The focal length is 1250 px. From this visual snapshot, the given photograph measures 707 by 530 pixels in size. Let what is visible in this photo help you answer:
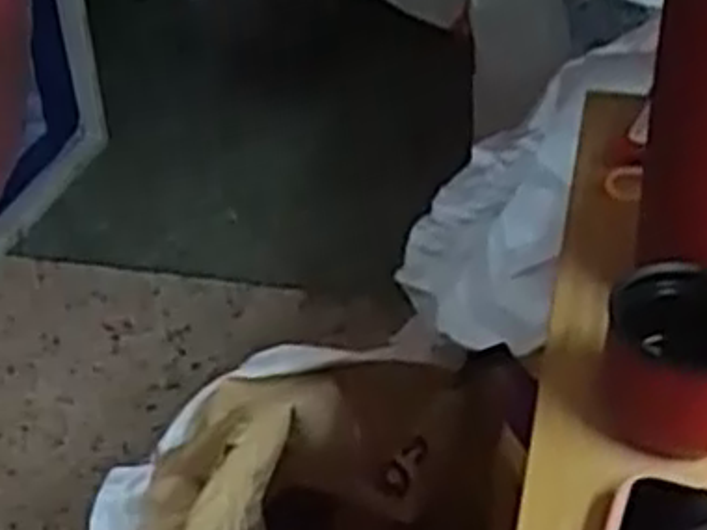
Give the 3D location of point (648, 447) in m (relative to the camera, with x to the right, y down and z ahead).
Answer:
(0.111, 0.069, 0.481)

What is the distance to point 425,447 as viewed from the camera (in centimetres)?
82.9

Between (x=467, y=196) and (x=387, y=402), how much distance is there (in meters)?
0.339

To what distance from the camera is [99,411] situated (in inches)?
62.23

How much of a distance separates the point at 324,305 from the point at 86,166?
2.216ft

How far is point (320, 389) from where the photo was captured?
781 millimetres

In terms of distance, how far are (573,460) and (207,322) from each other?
1.264 m

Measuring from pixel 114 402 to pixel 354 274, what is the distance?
38.2 cm

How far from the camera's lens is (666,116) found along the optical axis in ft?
1.694

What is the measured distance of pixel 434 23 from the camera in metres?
1.677

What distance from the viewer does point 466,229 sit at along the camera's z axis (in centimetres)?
113.6

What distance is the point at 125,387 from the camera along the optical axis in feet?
5.442

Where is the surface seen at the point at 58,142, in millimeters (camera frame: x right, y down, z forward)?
(-502, -209, 2097)

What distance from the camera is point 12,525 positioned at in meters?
1.425

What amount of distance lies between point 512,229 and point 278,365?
47.3cm

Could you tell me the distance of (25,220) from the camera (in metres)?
1.935

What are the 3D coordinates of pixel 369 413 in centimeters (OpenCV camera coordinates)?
(1.0, 9.6, 80.9)
